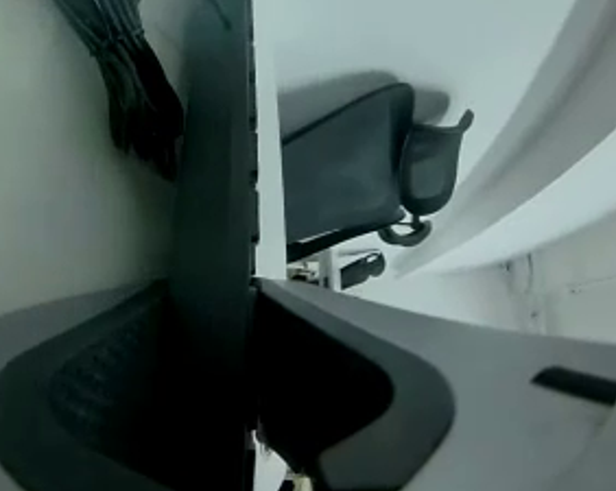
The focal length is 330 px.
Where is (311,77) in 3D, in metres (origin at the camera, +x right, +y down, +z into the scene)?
(0.019, -0.319, 0.591)

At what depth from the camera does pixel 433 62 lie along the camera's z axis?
584mm

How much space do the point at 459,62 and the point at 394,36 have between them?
0.180 m

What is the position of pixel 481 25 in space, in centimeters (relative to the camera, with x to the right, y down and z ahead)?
(33.4, -35.4, 49.2)

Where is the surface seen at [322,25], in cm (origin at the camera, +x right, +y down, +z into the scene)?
(4.0, -34.5, 45.8)

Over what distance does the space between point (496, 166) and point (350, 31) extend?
3.166ft

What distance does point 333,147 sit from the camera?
72.2 centimetres

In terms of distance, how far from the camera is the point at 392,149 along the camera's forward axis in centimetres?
77.9

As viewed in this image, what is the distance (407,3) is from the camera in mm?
430

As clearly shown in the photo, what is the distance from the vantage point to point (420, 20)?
47.2 centimetres

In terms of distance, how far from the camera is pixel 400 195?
957 mm

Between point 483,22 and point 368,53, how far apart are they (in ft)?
0.717

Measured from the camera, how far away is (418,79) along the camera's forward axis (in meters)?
0.636

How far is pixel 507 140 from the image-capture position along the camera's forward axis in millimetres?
989

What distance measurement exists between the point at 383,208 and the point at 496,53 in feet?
1.735

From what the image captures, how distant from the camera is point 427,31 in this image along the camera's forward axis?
49.8 cm

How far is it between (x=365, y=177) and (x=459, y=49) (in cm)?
38.6
